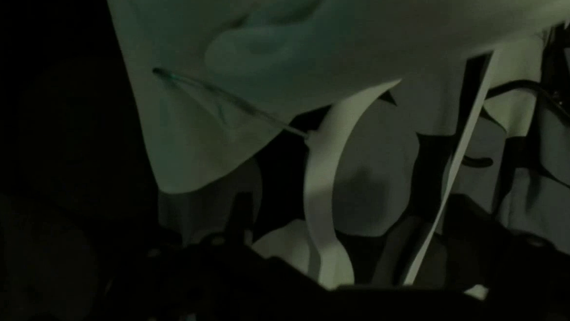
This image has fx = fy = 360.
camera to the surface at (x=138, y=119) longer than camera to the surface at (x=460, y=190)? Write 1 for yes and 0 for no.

0

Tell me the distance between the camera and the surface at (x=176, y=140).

182 mm.

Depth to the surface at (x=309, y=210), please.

210 mm.

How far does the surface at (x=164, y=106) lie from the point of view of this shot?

180 mm.

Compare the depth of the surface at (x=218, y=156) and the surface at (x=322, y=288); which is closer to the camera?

The surface at (x=322, y=288).

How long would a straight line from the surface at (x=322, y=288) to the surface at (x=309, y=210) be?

125 mm.

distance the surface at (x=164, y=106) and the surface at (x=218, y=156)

38 mm.

